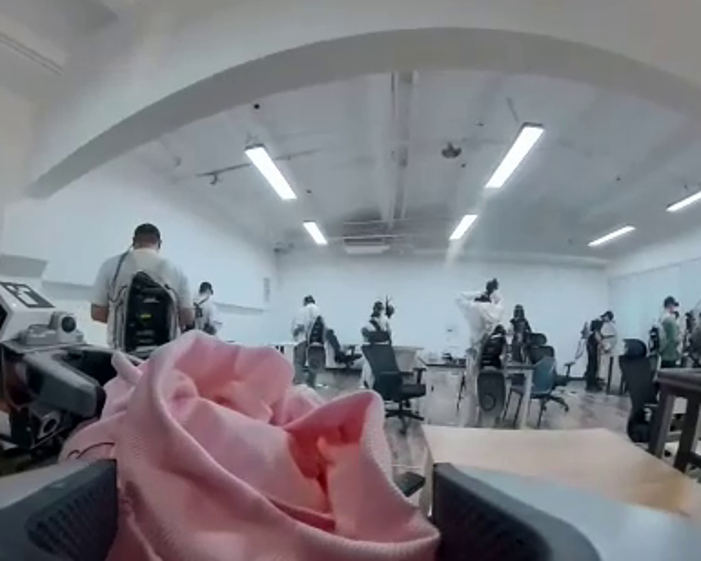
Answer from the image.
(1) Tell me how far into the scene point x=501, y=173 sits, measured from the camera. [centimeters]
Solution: 305.2 cm
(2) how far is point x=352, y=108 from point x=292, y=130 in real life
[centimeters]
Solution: 70.2 cm
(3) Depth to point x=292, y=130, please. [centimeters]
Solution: 298.4 cm
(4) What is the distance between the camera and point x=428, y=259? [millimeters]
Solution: 5735 mm
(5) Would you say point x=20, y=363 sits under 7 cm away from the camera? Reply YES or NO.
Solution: NO
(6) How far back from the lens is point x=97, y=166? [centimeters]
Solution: 128.0 cm
